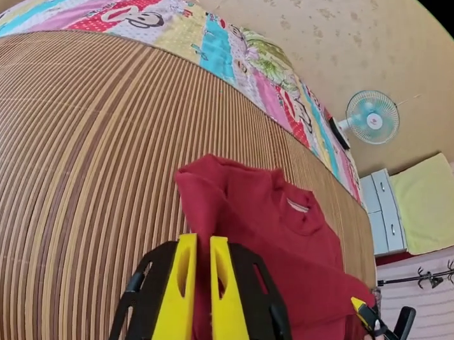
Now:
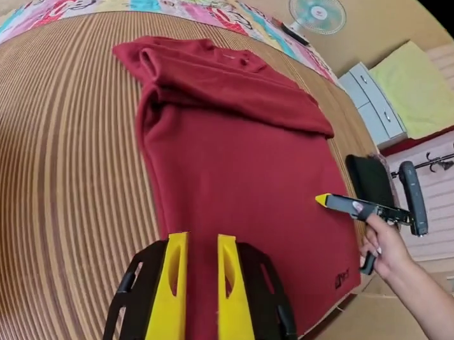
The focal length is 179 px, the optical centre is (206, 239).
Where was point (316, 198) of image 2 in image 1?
out of view
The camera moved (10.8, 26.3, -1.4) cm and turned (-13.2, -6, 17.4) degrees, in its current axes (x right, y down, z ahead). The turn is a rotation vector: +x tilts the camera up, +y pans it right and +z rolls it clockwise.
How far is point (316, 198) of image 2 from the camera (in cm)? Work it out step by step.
Same point in image 1: out of view, so can't triangulate
Depth by eye: about 31.8 cm
